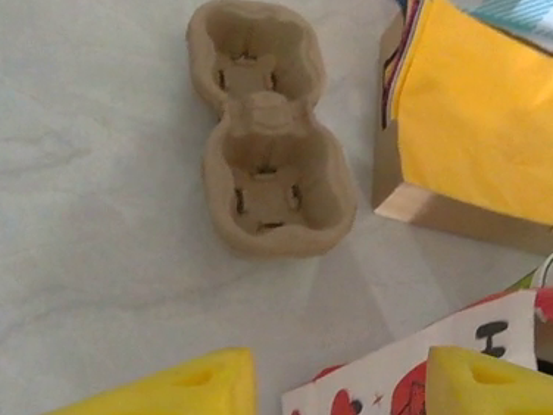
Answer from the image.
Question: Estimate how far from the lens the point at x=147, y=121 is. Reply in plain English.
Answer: I'd estimate 46.6 centimetres.

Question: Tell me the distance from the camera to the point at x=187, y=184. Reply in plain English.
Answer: Looks like 45.4 centimetres.

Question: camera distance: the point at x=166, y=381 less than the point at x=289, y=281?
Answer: Yes

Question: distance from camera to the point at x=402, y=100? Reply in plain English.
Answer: Estimated at 50.4 centimetres.

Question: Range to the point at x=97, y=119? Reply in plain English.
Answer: Around 45.4 centimetres.

